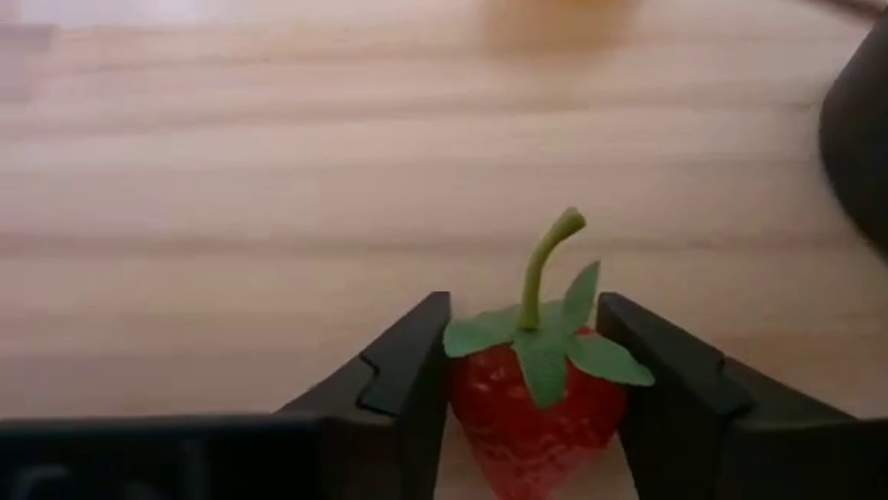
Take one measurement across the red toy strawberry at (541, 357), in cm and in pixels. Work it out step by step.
Real span ≈ 2.9 cm
Edges: (497, 312), (614, 432)
Span in the image = √((614 − 497)² + (432 − 312)²) = 168 px
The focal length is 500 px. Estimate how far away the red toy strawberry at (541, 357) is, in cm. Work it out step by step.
Distance = focal length × real span ÷ span in the image = 500 × 2.9 ÷ 168 = 8.6 cm
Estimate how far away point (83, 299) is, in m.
0.116
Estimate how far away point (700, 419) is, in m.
0.068
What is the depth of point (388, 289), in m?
0.117
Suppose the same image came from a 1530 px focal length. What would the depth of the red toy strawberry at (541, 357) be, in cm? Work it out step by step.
Distance = focal length × real span ÷ span in the image = 1530 × 2.9 ÷ 168 = 26.4 cm
